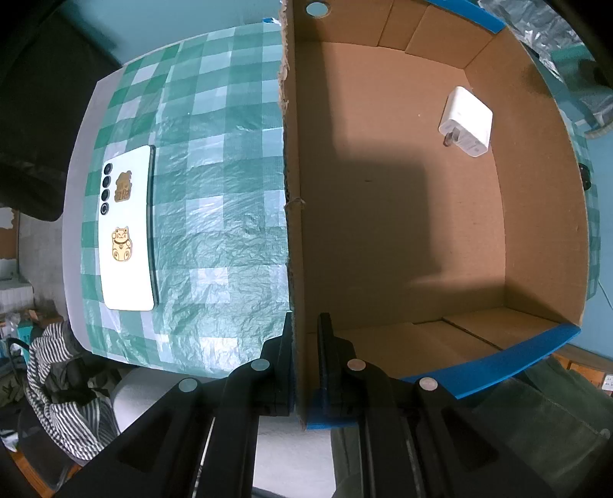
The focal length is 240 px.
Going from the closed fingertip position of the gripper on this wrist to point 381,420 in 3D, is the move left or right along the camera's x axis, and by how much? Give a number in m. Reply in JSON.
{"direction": "right", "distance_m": 0.021}

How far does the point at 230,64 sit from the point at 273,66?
0.156 feet

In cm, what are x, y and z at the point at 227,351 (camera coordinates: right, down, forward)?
(-6.7, 8.0, 18.2)

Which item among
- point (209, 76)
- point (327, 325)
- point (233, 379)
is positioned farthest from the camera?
point (209, 76)

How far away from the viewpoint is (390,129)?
6.92 inches

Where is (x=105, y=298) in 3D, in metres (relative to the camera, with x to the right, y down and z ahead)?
(-0.205, 0.042, 0.174)

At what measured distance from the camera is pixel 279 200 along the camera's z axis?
0.18 metres

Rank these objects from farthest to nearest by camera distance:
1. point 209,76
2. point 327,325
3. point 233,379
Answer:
point 209,76 > point 327,325 > point 233,379

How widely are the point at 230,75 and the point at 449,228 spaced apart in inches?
10.06

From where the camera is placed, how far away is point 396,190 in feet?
0.58

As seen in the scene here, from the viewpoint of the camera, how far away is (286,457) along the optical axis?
45.1cm

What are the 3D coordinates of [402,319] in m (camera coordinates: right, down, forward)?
(0.082, 0.052, 0.182)

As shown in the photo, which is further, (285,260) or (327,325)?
(285,260)

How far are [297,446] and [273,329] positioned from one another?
507 millimetres

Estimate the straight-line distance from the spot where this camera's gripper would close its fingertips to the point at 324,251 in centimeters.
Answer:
6.4

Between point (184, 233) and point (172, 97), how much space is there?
5.91 inches

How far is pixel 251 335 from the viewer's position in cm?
18.2

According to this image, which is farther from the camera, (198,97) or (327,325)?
(198,97)

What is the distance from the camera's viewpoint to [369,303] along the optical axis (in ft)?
0.59

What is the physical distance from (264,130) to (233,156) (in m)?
0.03

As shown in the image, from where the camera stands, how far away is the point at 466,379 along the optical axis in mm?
80

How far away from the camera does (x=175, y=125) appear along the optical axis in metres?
0.17

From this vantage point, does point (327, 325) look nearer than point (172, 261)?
Yes

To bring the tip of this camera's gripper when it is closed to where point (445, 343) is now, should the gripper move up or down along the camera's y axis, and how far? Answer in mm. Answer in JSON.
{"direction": "down", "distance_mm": 22}

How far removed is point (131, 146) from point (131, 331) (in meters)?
0.19

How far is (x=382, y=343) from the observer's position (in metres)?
0.14

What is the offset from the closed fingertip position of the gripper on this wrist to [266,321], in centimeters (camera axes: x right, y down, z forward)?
(-3.1, 1.6, 5.1)
